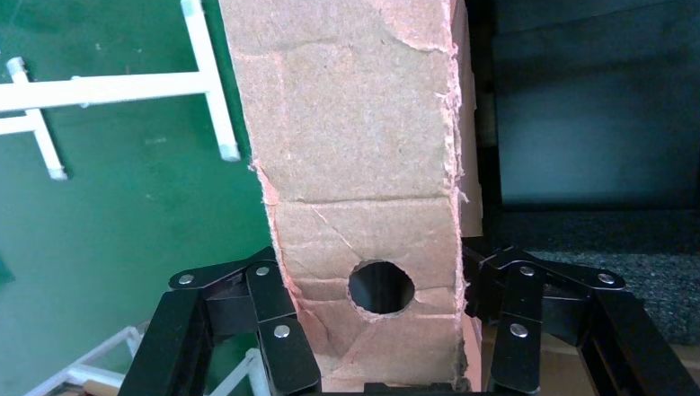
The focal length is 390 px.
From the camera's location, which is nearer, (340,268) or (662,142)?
(340,268)

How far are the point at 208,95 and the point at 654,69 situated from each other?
1198mm

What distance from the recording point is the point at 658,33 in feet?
1.03

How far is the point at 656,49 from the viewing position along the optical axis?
32.0cm

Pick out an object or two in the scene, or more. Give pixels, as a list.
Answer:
- small box (359, 150)

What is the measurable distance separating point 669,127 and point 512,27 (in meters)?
0.16

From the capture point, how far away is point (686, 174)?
34.0cm

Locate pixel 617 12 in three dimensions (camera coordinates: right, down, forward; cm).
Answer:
(22.1, -15.3, 32.1)

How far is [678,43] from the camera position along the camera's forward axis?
312mm

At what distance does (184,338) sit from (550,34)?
379 mm

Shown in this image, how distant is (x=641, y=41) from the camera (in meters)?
0.32

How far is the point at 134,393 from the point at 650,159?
1.384 ft

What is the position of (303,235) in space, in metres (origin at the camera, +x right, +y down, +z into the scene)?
(-0.013, 0.011, 0.110)

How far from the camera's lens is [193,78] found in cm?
126.6

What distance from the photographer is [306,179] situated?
105 mm

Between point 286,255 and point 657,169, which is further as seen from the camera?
point 657,169

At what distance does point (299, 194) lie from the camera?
0.11 metres
